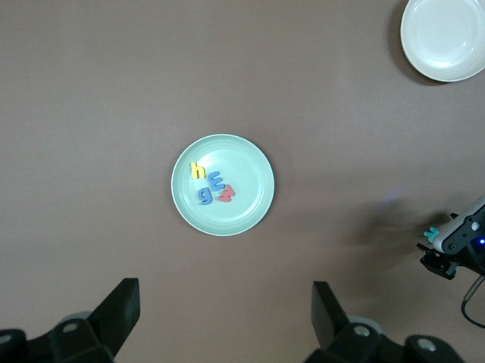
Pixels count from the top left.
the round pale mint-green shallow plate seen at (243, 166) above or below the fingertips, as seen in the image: Above
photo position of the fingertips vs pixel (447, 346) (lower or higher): Higher
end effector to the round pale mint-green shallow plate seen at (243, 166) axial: 16.9 in
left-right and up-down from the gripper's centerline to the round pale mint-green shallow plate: Right 0.3 in; up 2.4 in
